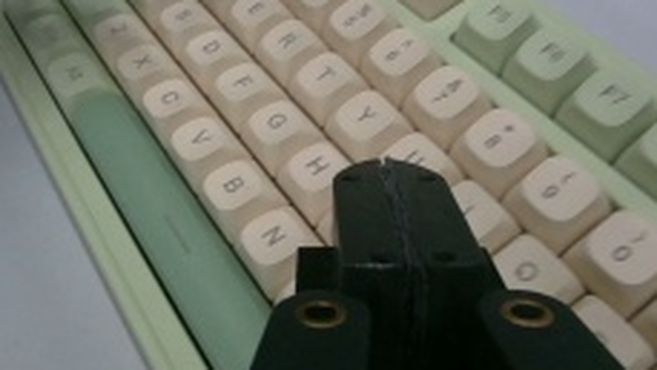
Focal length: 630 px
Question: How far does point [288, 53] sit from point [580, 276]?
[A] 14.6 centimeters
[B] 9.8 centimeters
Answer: B

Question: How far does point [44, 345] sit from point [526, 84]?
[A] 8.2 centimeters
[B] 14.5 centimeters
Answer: B

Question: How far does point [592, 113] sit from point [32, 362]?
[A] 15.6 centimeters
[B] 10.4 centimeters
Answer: A

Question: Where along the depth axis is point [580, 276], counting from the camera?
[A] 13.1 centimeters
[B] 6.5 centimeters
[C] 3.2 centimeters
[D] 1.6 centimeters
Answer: A

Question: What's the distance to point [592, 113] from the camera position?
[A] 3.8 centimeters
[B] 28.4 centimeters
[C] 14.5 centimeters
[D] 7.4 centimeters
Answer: C

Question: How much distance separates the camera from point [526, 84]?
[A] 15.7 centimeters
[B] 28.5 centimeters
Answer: A

